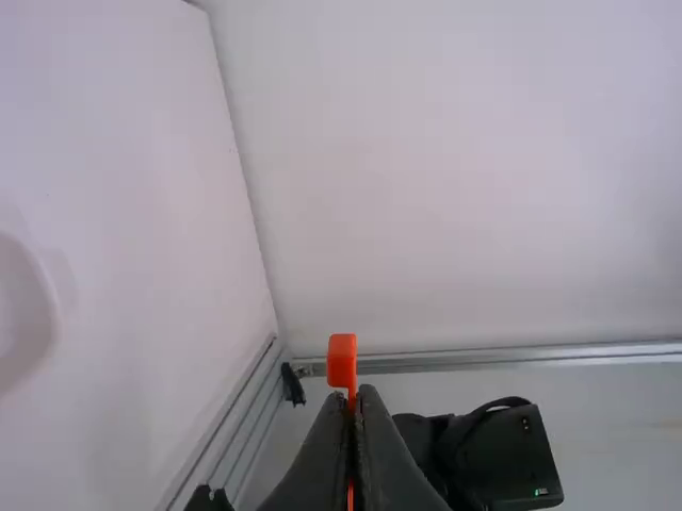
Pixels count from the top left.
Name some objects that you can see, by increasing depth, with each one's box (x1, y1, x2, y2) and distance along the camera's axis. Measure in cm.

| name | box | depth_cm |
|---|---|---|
| black electronic device | [394, 397, 564, 511] | 26.5 |
| metal rail | [293, 337, 682, 376] | 87.1 |

